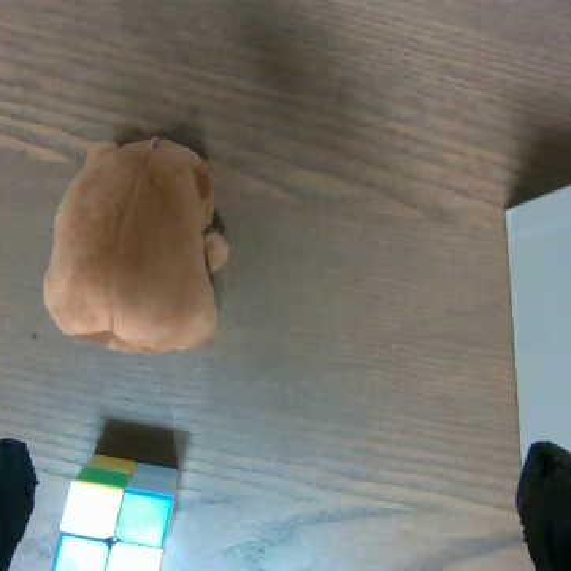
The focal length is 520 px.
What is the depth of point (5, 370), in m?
0.294
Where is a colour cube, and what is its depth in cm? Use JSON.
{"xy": [121, 508], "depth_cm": 25.2}
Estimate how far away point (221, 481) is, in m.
0.305
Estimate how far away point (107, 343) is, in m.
0.255
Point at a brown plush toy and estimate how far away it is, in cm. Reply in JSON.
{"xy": [135, 246], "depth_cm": 22.7}
